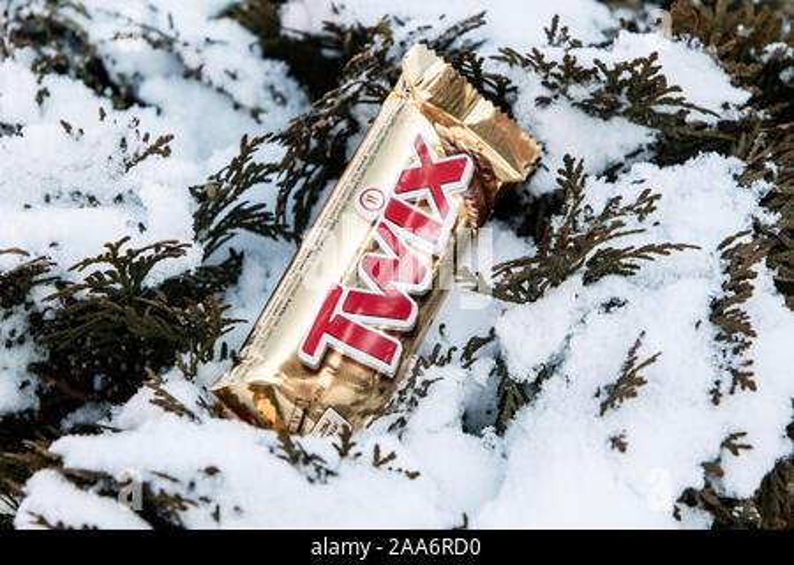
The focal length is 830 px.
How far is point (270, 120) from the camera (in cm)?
33.4
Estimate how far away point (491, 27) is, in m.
0.32
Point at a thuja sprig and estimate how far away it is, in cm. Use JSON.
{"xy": [579, 242], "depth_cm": 25.6}
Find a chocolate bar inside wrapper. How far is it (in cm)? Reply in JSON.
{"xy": [378, 256], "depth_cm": 27.1}
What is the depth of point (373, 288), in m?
0.27
